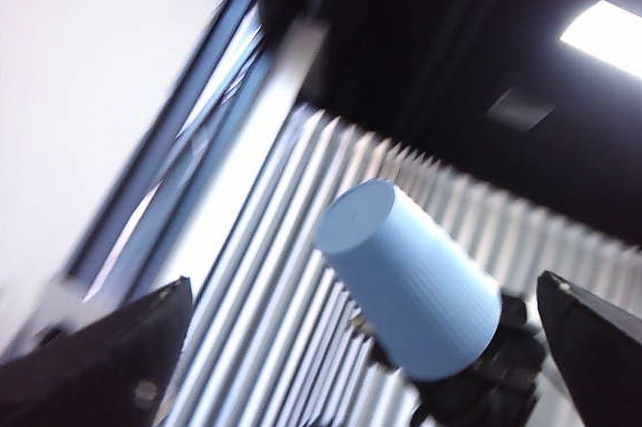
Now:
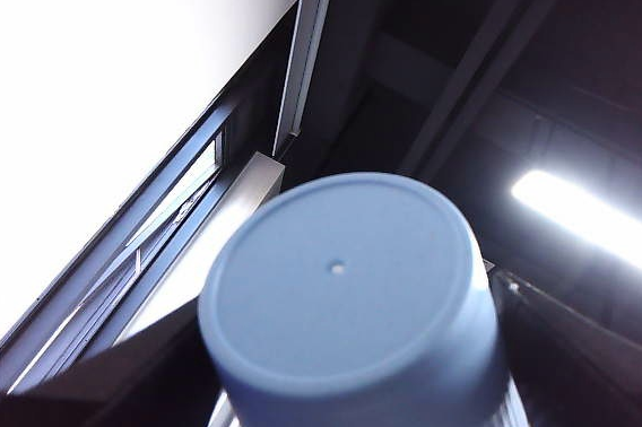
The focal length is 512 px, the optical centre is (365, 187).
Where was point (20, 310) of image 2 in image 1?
[103, 196]
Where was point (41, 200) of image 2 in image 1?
[94, 98]
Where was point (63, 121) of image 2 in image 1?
[93, 19]
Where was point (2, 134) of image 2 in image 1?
[40, 43]
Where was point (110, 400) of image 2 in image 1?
on the gripper
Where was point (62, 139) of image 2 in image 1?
[97, 37]
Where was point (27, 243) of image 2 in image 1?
[92, 139]
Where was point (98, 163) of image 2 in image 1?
[138, 55]
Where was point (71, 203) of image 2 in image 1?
[123, 97]
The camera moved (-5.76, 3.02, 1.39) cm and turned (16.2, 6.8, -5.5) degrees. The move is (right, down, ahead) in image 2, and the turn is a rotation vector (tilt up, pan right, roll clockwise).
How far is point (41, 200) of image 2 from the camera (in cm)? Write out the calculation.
Match in image 1: (94, 98)
Lens distortion: small
Corrected for the turn = (94, 98) rotated by (-16.2, -6.8, 5.5) degrees = (19, 213)
Shift in x = 19 - 41 = -22 px
Pixels from centre = 19 - 365 = -346 px
Depth = (focal length * move right - pixels from centre * move ahead) / shift = (512 * (-5.76) - (-346) * 1.39) / (-22) = (-2949.12 - (-480.94)) / (-22) = -2468.18 / (-22) = 112.2 cm
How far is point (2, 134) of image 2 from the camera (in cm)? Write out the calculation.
Match in image 1: (40, 43)
Lens distortion: small
Corrected for the turn = (40, 43) rotated by (-16.2, -6.8, 5.5) degrees = (-24, 152)
Shift in x = -24 - 2 = -26 px
Pixels from centre = -24 - 365 = -389 px
Depth = (focal length * move right - pixels from centre * move ahead) / shift = (512 * (-5.76) - (-389) * 1.39) / (-26) = (-2949.12 - (-540.71)) / (-26) = -2408.41 / (-26) = 92.6 cm
